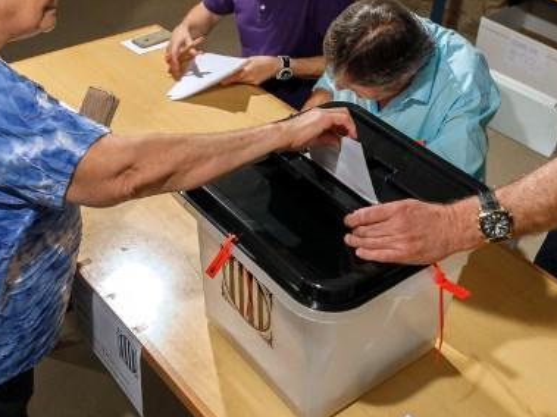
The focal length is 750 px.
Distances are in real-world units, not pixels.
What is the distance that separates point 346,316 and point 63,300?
646mm

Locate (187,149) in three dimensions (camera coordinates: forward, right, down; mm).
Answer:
(1168, -141, -93)

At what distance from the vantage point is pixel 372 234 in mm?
1088

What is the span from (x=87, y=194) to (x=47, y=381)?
1.29 m

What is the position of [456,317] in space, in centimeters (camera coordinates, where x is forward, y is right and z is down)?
(139, 33, 20)

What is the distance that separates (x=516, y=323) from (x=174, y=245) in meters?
0.70

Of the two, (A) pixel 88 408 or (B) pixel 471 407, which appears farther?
(A) pixel 88 408

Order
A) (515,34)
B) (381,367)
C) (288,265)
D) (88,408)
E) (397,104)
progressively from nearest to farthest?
(288,265) → (381,367) → (397,104) → (88,408) → (515,34)

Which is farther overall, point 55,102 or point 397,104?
point 397,104

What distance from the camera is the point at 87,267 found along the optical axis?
151 centimetres

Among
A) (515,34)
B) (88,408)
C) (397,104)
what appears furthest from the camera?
(515,34)

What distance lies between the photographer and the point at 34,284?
1.32 meters

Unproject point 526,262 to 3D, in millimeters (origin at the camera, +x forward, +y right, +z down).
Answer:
(1521, 509, 109)

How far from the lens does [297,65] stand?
227 cm

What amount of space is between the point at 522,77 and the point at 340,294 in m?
2.40

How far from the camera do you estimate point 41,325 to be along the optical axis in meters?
1.39

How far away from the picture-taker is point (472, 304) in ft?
4.67

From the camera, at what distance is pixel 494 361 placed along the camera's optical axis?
1.31 meters

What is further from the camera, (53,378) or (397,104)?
(53,378)

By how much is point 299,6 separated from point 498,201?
1279mm

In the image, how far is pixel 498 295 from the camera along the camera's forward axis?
144 cm

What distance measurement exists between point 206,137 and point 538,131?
2.28 metres

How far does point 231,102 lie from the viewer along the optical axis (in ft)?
6.81
